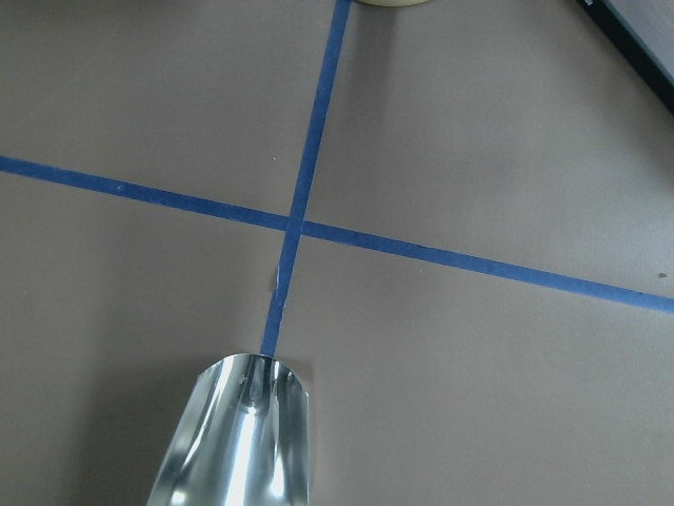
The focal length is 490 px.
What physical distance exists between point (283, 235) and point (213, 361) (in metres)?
0.096

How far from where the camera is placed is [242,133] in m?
0.327

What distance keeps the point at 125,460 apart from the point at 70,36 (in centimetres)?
28.3

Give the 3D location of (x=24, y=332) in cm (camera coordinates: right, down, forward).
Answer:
(-20.6, 5.3, 31.9)

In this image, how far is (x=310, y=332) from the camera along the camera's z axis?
0.329 m

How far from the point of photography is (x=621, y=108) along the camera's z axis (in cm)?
34.1

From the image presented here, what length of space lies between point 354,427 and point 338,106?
218mm

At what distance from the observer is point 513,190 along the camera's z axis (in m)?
0.337

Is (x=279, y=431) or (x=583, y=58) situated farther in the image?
(x=583, y=58)

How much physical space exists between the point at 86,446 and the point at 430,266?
25.8 centimetres

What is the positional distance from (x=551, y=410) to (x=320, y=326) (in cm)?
17.1

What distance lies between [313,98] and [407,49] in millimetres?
73

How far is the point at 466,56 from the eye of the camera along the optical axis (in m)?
0.335

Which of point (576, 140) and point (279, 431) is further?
point (576, 140)

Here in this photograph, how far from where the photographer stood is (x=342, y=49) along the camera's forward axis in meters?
0.330

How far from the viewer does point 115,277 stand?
1.057 feet

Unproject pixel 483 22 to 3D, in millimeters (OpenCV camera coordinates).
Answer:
(100, -158, 336)

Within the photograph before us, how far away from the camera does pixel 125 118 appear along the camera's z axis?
32.2cm

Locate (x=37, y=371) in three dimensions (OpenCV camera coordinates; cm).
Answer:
(-19.8, 7.9, 31.9)

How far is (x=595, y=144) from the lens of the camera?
1.115 feet
